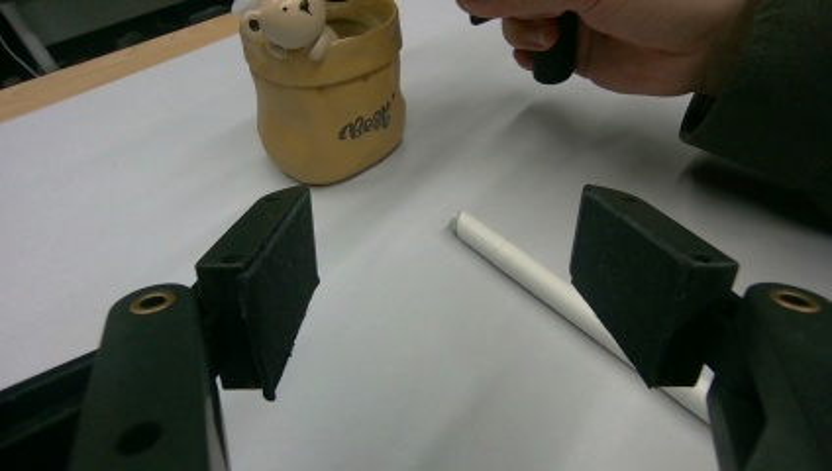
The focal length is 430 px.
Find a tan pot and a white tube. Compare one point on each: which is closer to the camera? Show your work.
Tan pot: pixel (330, 101), depth ~ 20.5 cm
White tube: pixel (556, 291), depth ~ 18.2 cm
Compare the depths: 18.2 < 20.5
Answer: white tube
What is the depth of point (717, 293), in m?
0.073
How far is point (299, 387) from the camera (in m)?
0.166
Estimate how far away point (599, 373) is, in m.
0.168
